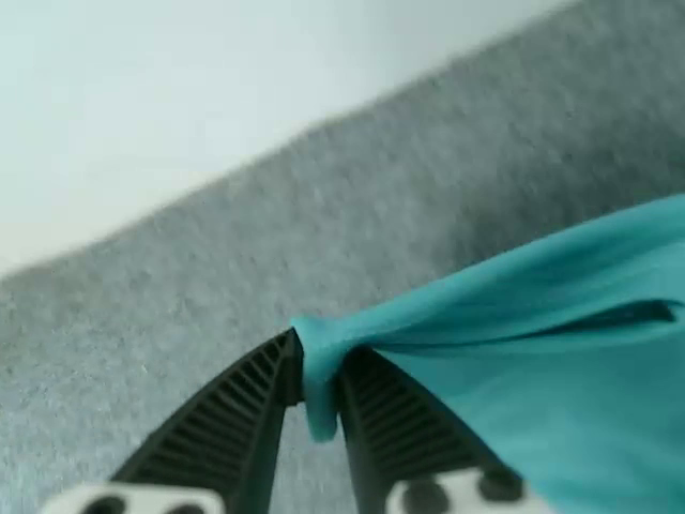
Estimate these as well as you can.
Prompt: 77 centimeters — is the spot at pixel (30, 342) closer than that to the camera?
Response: Yes.

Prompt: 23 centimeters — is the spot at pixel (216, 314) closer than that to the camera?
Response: No.

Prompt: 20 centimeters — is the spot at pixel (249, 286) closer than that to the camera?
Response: No.

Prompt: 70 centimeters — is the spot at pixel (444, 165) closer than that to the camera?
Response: Yes.

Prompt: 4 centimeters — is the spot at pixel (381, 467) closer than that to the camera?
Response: No.

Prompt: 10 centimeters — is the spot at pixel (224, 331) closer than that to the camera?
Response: No.

